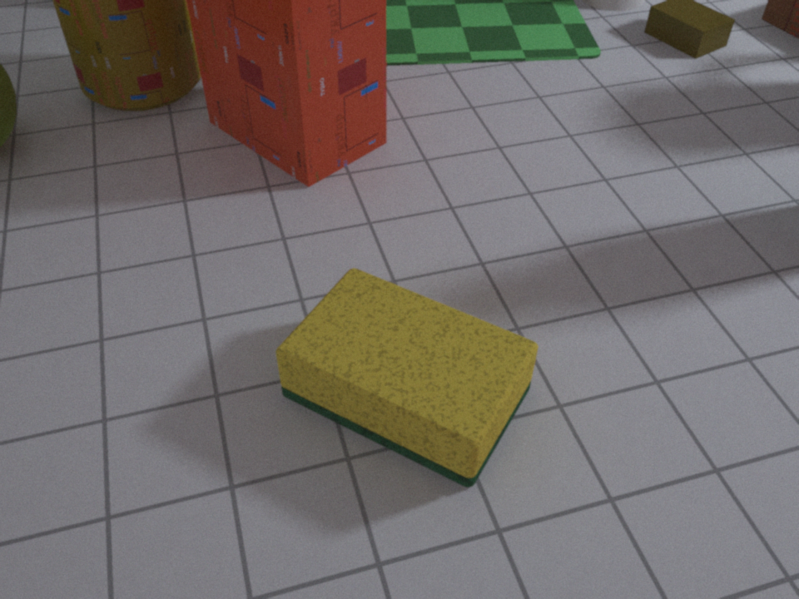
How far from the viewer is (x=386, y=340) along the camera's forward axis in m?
0.321

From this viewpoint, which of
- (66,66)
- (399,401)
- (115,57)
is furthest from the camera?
(66,66)

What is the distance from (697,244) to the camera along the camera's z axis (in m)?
0.412

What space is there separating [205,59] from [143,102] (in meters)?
0.064

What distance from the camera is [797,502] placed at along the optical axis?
0.997 feet

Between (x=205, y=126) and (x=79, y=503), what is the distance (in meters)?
0.265

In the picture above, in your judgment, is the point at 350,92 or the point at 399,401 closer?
the point at 399,401

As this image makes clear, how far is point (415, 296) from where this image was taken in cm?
33.9

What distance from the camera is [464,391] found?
30.3 cm

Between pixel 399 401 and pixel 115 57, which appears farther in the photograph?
pixel 115 57

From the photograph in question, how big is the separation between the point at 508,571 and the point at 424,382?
7.7 centimetres

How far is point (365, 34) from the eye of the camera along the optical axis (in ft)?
1.353

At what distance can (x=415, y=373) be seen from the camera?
1.013 feet

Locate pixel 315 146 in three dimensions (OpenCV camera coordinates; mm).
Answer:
(-46, -85, 429)

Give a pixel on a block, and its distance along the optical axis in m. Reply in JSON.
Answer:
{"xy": [689, 27], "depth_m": 0.546}

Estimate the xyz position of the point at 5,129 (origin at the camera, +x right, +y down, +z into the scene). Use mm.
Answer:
(-225, -97, 441)

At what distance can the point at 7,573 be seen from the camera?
0.281 meters

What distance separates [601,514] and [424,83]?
328 millimetres
